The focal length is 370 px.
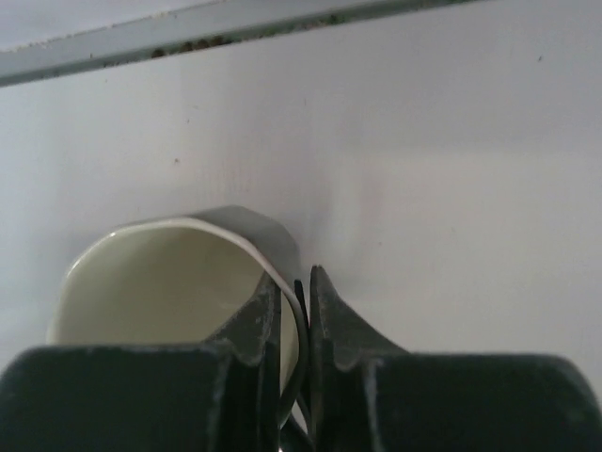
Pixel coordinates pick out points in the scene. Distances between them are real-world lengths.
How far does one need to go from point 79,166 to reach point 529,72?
0.977 ft

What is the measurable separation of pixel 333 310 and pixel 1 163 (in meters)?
0.342

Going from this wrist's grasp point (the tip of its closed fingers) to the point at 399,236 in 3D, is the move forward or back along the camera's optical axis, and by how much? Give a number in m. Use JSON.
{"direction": "forward", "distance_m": 0.054}

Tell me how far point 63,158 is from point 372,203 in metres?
0.238

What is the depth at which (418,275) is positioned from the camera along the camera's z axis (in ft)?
0.661

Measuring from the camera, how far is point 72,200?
280 mm

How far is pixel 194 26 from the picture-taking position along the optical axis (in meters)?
0.238

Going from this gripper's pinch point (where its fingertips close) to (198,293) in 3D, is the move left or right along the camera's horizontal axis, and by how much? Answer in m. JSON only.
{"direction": "left", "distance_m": 0.055}

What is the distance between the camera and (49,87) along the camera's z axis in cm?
27.9

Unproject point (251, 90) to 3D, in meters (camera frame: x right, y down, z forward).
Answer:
(-0.032, -0.083, 0.225)

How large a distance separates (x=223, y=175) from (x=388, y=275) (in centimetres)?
12.0

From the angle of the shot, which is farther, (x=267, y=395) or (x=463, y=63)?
(x=463, y=63)

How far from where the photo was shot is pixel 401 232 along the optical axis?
0.203 m

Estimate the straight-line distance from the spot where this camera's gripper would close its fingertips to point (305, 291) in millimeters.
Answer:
76

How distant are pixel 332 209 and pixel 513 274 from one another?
10.1 cm

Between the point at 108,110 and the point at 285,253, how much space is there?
168mm

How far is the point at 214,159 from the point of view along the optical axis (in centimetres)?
23.7

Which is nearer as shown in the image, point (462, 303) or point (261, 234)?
point (462, 303)

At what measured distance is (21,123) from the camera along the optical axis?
0.293 m

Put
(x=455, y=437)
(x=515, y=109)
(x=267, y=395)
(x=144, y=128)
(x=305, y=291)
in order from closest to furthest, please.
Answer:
(x=455, y=437), (x=267, y=395), (x=515, y=109), (x=305, y=291), (x=144, y=128)

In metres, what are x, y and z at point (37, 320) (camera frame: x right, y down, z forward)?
(-0.223, 0.079, 0.303)

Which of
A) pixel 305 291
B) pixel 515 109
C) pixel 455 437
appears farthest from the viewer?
pixel 305 291

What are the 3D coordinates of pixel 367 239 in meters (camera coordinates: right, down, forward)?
(0.036, 0.008, 0.209)

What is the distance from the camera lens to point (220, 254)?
20.6 centimetres

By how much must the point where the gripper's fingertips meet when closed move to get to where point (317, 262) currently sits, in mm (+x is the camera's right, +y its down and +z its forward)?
(10, 5, 70)

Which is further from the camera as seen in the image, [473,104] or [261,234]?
[261,234]

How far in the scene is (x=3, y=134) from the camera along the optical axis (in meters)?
0.301
